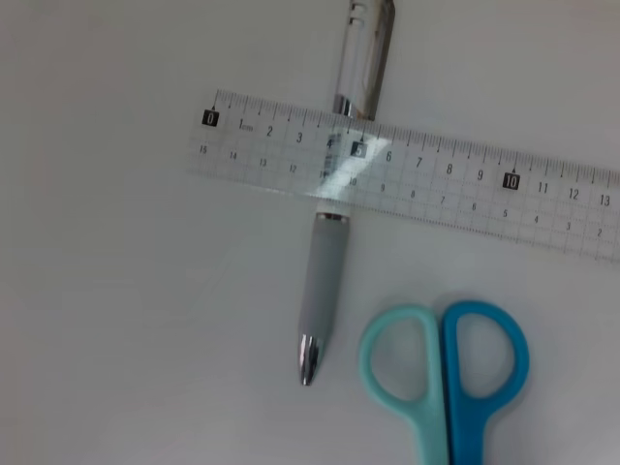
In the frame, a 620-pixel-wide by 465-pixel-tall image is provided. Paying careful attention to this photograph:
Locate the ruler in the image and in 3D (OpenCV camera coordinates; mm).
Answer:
[417, 178], at (34, -19, 196)

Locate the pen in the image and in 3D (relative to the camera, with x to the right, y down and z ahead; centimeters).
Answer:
(325, 281), at (0.3, 1.6, 19.5)

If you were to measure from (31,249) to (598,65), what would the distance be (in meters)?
0.20

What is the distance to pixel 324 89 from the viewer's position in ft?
0.67

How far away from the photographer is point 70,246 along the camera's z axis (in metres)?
0.21

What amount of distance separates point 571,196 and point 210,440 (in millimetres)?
143

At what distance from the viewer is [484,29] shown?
0.20m

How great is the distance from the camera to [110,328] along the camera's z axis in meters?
0.20

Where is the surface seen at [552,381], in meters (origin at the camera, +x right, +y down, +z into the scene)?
(0.075, 0.047, 0.188)

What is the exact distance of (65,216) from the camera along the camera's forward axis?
0.684ft

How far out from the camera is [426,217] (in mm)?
195

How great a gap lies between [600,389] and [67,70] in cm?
21.1

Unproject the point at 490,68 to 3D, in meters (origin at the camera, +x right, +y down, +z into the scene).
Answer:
(0.058, -0.056, 0.199)

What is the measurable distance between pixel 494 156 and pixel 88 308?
0.15 m

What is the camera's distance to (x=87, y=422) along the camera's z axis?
20.2 cm

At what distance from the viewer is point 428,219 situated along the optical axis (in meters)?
0.20
